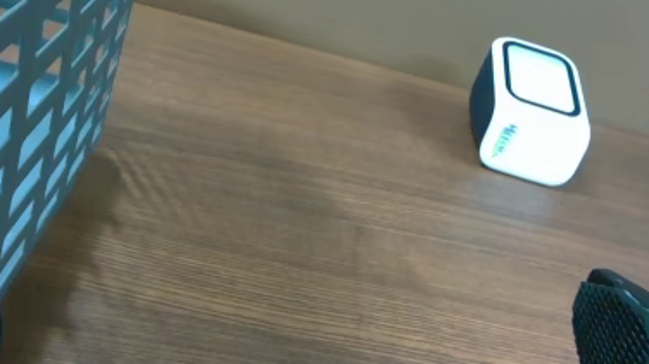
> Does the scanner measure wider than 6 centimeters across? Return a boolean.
True
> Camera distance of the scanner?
Maybe 48 centimeters.
